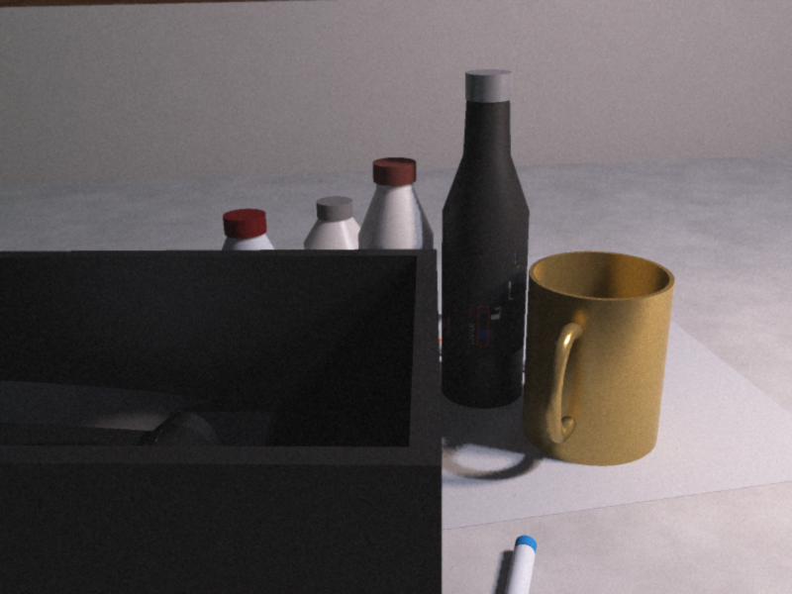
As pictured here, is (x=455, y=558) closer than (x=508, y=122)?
Yes

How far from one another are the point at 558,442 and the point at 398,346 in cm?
13.0

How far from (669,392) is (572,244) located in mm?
351

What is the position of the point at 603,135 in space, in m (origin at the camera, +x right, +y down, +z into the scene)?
(0.320, -0.249, 1.305)

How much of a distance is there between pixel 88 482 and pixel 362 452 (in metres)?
0.109

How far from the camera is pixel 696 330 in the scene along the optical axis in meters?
0.727

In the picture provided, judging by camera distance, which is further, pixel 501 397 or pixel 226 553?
pixel 501 397

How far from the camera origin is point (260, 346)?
58.3 centimetres

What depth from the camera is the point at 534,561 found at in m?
0.453

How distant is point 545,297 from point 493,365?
95mm

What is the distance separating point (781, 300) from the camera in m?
0.785

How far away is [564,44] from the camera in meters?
1.249

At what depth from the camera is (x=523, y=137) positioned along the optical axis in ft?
4.249

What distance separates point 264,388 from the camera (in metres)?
0.595

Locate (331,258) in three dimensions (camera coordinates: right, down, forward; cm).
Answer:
(-4.3, -2.5, 55.7)

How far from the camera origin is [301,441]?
564 millimetres

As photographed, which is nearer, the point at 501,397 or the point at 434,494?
the point at 434,494
